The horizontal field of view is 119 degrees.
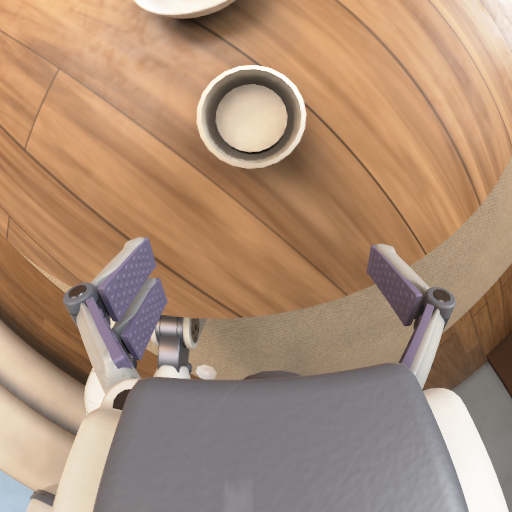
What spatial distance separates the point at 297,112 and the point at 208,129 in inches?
2.98

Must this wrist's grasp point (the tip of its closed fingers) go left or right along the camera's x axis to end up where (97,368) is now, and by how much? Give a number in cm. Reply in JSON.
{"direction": "left", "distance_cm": 4.8}

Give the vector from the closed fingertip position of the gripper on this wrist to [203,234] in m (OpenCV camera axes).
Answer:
(-0.072, -0.033, 0.181)

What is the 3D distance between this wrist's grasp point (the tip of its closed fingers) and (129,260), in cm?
6.9

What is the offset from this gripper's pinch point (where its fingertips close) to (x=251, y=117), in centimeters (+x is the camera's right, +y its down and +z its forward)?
(-0.8, -12.0, 4.9)

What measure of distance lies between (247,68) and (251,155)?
10.9 centimetres

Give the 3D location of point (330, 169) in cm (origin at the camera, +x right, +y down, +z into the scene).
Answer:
(9.0, -10.4, 27.4)

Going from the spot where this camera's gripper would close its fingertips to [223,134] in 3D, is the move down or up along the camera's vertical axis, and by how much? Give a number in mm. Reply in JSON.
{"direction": "up", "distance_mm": 108}

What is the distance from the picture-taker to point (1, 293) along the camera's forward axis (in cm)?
96.9

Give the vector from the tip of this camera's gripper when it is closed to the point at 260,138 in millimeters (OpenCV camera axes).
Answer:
(0, -104, 58)

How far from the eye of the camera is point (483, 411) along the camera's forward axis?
3.743 ft

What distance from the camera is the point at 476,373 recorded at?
4.670 ft

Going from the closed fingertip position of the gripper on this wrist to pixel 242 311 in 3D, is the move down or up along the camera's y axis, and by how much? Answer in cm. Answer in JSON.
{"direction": "down", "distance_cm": 8.1}

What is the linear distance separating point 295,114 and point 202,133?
8.1cm

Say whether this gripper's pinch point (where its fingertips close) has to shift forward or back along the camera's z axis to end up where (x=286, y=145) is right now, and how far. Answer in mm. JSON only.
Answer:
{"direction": "forward", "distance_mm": 57}

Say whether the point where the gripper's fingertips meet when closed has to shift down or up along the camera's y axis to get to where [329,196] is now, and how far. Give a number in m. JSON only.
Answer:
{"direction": "up", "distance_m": 0.079}

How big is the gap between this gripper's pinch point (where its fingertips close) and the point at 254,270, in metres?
0.208

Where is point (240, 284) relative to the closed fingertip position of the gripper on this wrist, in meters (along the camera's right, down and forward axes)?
(-0.026, 0.036, 0.218)

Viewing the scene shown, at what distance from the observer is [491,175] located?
260 millimetres

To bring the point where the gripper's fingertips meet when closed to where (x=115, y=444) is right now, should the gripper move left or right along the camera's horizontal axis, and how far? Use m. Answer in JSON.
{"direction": "left", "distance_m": 0.017}
